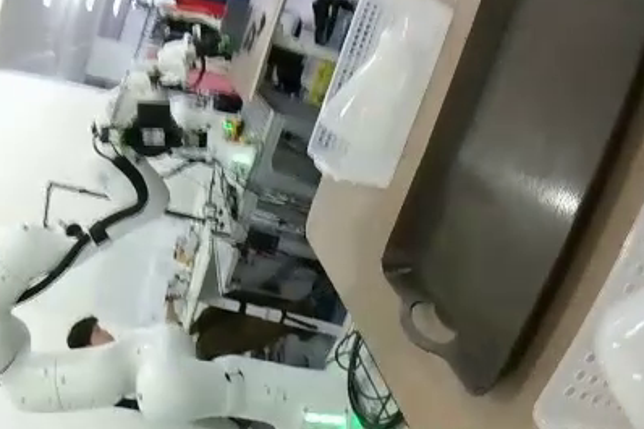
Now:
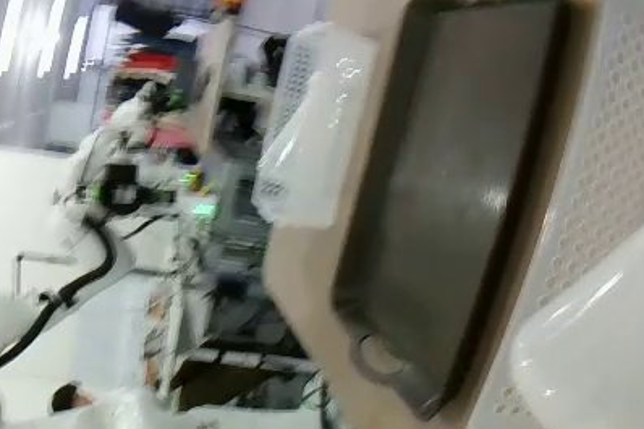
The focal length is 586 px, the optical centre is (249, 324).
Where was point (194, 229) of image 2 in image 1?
[233, 176]
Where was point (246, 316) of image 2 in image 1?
[272, 271]
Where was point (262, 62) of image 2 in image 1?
[313, 19]
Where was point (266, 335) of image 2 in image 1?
[290, 292]
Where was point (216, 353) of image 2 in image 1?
[237, 304]
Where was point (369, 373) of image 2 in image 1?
[419, 339]
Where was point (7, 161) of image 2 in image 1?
[46, 90]
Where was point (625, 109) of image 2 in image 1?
out of view
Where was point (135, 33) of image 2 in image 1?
out of view
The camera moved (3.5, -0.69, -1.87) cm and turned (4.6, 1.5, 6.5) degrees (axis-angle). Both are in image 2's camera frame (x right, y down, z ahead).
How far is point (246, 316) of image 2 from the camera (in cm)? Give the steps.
In image 1: (272, 271)
Lens distortion: small
Without the rotation = (272, 271) rotated by (-4.6, -1.5, -6.5) degrees = (253, 317)
Shift in x = 253 − 246 = 7 px, too small to triangulate
Depth ≈ 333.3 cm
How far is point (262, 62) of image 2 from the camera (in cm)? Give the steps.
In image 1: (313, 19)
Lens distortion: too large to triangulate
Depth ≈ 421.2 cm
